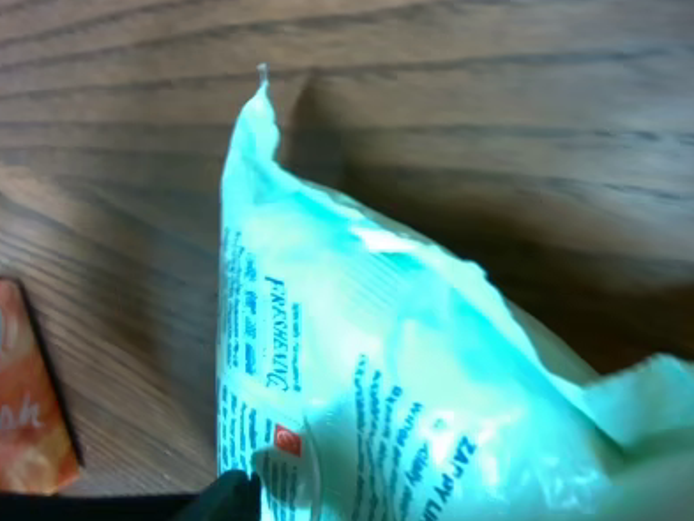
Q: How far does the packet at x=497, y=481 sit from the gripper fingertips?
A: 32 mm, roughly.
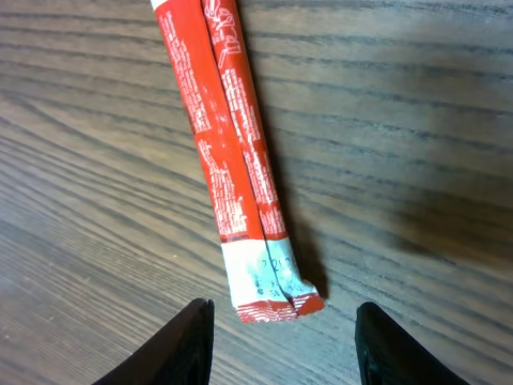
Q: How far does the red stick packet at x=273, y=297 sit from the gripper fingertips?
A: 28 mm, roughly.
